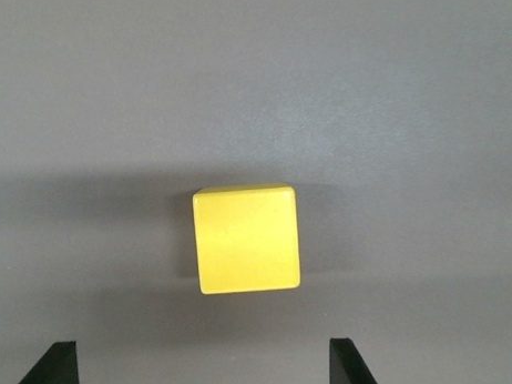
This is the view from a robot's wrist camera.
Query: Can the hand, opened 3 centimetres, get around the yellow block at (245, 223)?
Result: No.
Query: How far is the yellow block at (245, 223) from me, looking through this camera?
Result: I'd say 20.0 centimetres.
